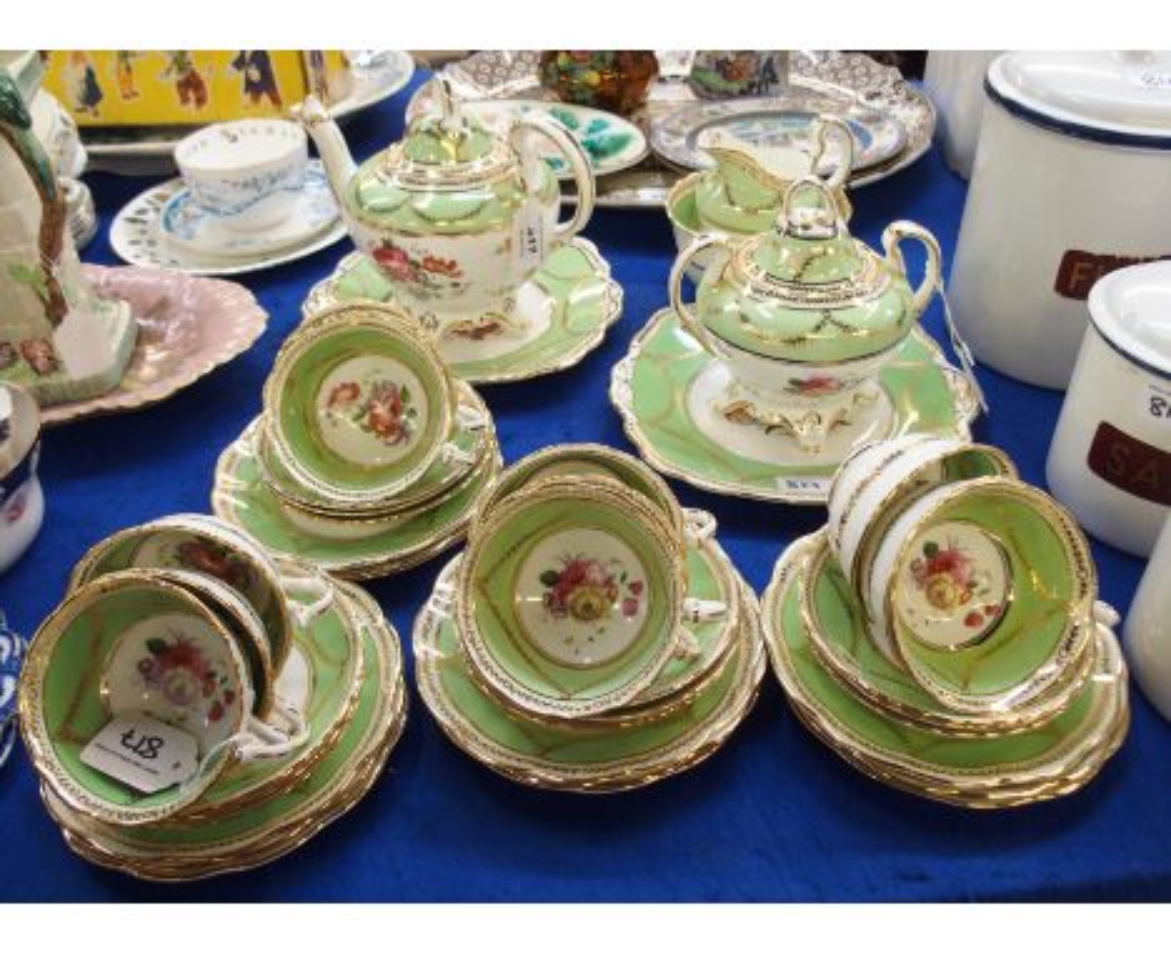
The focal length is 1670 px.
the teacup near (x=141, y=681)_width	117 millimetres
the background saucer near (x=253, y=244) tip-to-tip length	122 millimetres
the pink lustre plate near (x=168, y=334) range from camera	1040 millimetres
